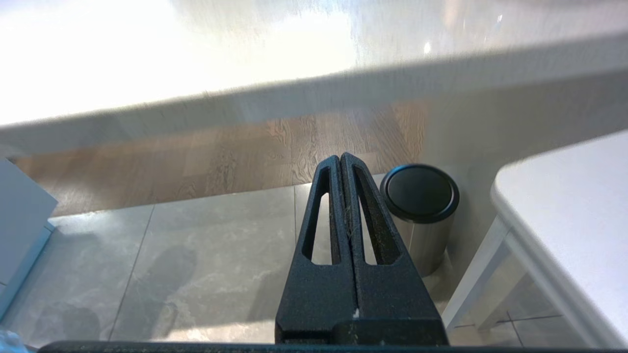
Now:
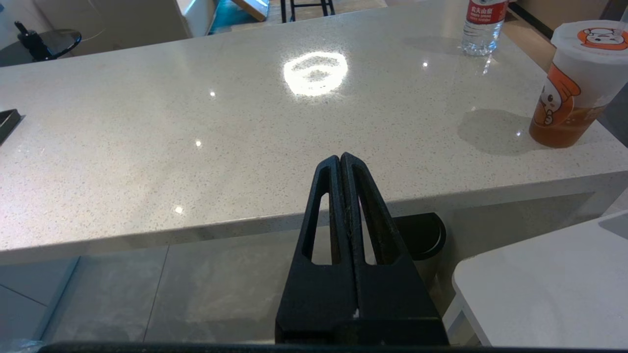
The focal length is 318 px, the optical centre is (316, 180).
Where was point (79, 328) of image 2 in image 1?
[43, 310]
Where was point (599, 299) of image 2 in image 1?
out of view
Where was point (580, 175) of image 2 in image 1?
out of view
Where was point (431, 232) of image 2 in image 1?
[441, 193]
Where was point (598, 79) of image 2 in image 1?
out of view
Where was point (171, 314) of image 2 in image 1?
[147, 294]
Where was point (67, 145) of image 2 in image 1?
out of view
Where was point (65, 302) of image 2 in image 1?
[31, 282]
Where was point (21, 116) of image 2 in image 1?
out of view
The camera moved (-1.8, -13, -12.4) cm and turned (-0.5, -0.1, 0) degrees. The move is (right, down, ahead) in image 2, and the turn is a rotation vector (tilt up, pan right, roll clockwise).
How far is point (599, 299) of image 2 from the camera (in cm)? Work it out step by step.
Same point in image 1: out of view, so can't triangulate
Depth by eye ~ 40.1 cm
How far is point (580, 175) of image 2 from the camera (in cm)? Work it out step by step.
Same point in image 1: out of view, so can't triangulate
Depth by eye ~ 42.3 cm
